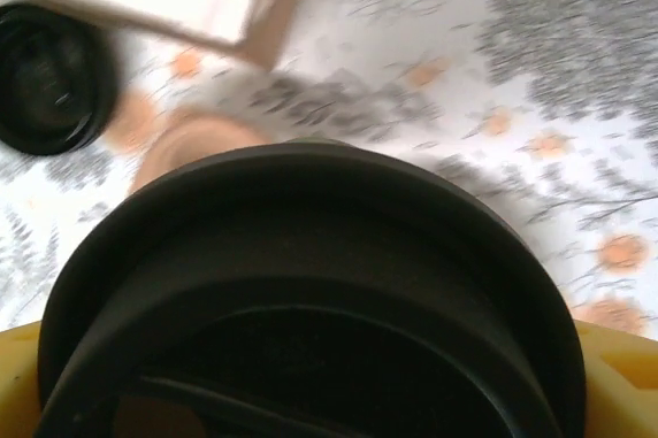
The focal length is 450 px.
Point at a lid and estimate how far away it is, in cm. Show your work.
Pixel: (43, 82)
Endpoints: (16, 149), (63, 15)
Span in pixels = √((63 − 16)² + (149 − 15)²) = 142 px
Actual span ≈ 8.5 cm
Distance from the camera = focal length × actual span ÷ span in pixels = 450 × 8.5 ÷ 142 = 26.9 cm
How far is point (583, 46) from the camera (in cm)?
22.9
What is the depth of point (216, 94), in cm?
27.1
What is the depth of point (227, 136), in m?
0.227
